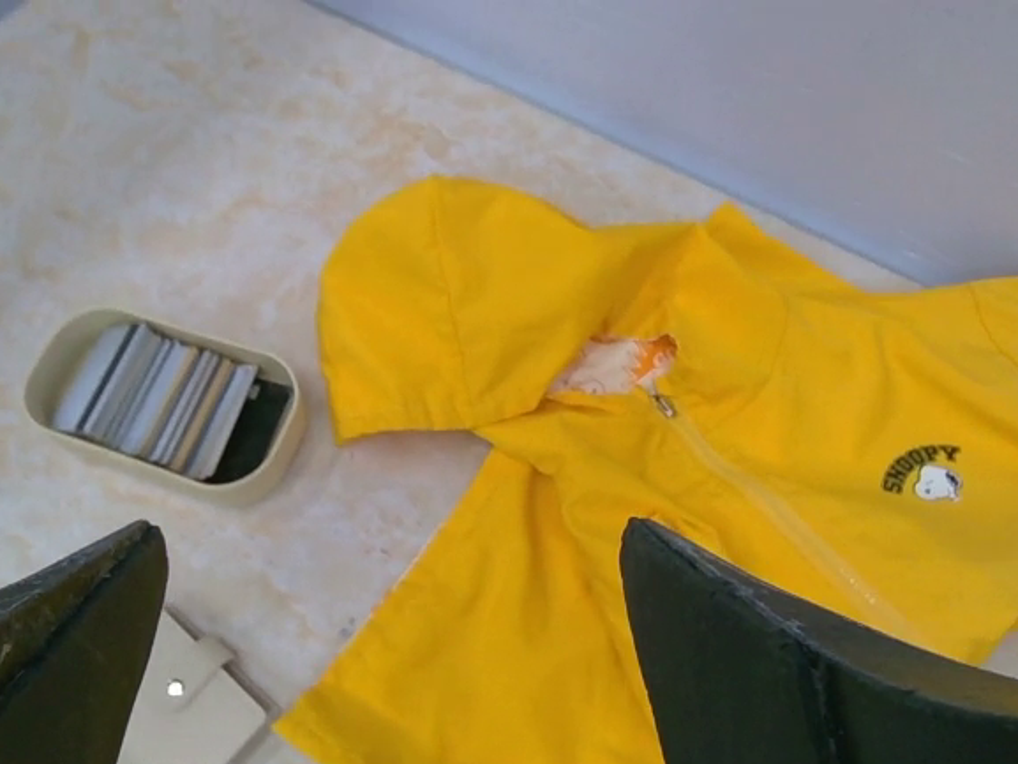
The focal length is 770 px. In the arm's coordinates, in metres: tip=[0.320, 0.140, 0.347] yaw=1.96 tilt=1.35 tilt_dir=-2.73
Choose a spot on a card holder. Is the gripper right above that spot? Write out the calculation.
Card holder: pixel (260, 449)
Where the gripper would land: (435, 726)
Error right in the image ≈ -0.116 m
Error up in the image ≈ 0.174 m
Image right, in the arm's axes = (cos(yaw), sin(yaw)) = (cos(1.96), sin(1.96)) = (-0.379, 0.925)
Image up, in the arm's axes = (-sin(yaw), cos(yaw)) = (-0.925, -0.379)
Move = error right × image right + error up × image up = -0.116 × (-0.379, 0.925) + 0.174 × (-0.925, -0.379) = (-0.117, -0.173) m
Goal = tip + move = (0.320, 0.140) + (-0.117, -0.173) = (0.203, -0.033) m
Length of the move = √((-0.117)² + (-0.173)²) = 0.209 m
Lined up (within 0.02 m)? 0.209 ≥ 0.02, so no
